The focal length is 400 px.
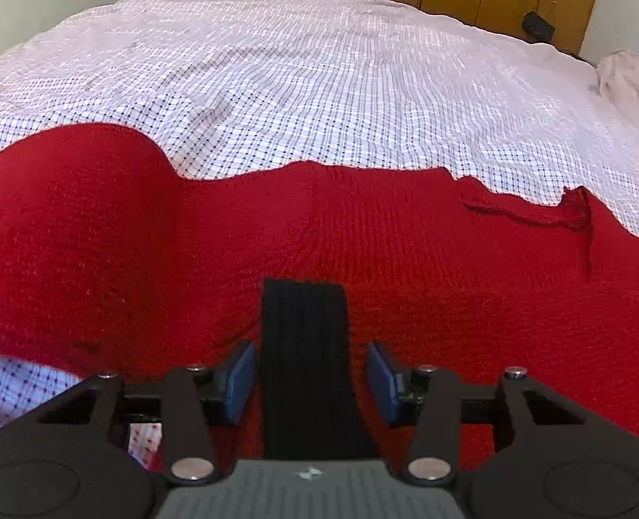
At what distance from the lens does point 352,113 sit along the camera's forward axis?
352 mm

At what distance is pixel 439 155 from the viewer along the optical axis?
323mm

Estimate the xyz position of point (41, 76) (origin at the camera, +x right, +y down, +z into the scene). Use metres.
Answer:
(-0.324, -0.215, 0.346)

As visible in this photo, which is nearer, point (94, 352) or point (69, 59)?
point (94, 352)

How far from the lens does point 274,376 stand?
0.464ft

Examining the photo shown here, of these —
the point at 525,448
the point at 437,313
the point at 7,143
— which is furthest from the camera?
the point at 7,143

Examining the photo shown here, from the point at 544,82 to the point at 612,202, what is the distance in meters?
0.42

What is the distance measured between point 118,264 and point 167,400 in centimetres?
7.9

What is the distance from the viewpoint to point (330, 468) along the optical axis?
0.203 ft

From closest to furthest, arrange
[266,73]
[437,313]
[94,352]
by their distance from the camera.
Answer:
1. [94,352]
2. [437,313]
3. [266,73]

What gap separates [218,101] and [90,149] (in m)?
0.18

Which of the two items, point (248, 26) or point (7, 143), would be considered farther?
point (248, 26)

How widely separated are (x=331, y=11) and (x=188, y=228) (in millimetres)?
732

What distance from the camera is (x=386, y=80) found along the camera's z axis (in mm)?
440

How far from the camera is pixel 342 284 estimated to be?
0.631 ft

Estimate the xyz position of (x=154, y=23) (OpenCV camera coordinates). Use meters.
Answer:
(-0.272, -0.394, 0.539)

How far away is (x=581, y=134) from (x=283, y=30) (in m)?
0.47

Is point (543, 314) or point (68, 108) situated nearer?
point (543, 314)

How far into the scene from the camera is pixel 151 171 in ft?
0.62

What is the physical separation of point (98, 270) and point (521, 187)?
32.0 cm

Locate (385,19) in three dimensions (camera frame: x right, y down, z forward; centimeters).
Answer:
(14.4, -51.5, 74.0)

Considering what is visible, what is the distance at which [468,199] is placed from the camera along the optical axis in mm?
271

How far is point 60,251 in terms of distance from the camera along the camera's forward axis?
0.12 meters
